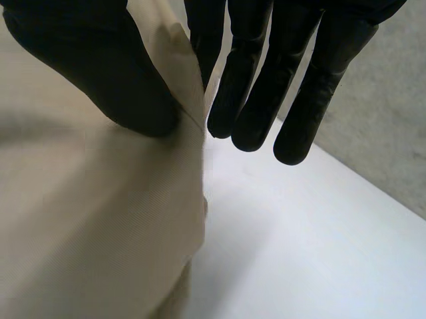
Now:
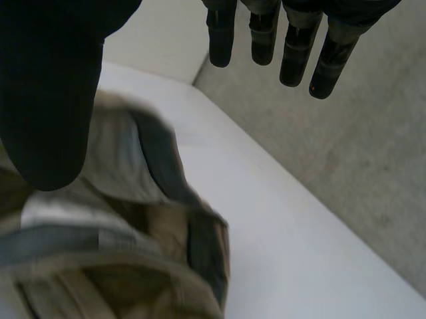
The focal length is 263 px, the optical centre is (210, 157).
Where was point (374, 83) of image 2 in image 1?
out of view
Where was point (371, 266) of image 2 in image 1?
[318, 159]
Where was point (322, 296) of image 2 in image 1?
[275, 186]
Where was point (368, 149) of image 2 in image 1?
[306, 49]
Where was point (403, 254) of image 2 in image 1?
[343, 143]
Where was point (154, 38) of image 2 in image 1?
out of view
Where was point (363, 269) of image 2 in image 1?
[310, 162]
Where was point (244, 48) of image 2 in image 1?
out of view
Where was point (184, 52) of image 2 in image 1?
out of view
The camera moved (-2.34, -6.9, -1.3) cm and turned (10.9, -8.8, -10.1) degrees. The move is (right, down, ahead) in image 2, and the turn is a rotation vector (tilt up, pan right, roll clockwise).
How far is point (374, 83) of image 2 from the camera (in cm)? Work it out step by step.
In image 1: out of view, so can't triangulate
Depth by eye ≈ 61.9 cm
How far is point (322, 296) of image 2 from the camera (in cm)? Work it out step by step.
In image 1: (275, 186)
Lens distortion: small
With the camera's turn undone = (275, 186) rotated by (-10.9, 8.8, 10.1) degrees = (312, 257)
Parallax in y = 257 − 296 = -39 px
Pixels from centre = 257 − 157 = 100 px
Depth = (focal length × move down − pixels from centre × move ahead) ÷ parallax = (263 × (-6.9) − 100 × (-1.3)) ÷ (-39) = (-1814.7 − (-130)) ÷ (-39) = -1684.7 ÷ (-39) = 43.2 cm
